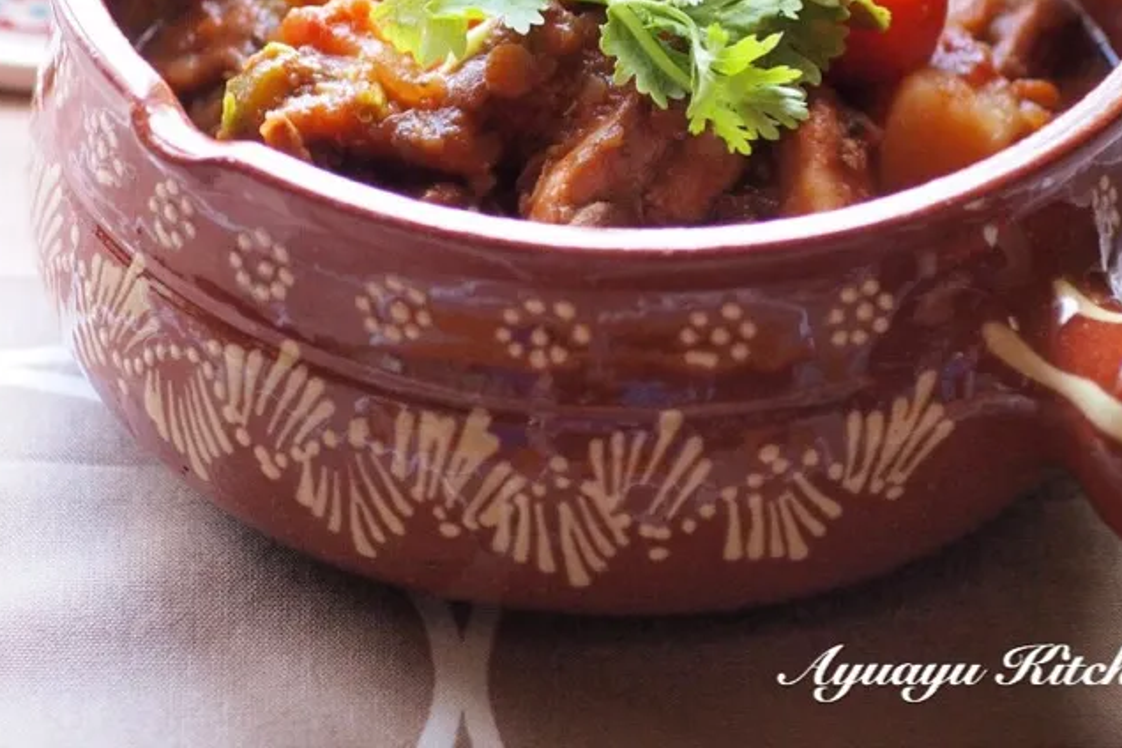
- Depth of the chicken piece at pixel 401,96 from the viewer?
(A) 1036 mm
(B) 254 mm
(C) 2092 mm
(D) 513 mm
- (D) 513 mm
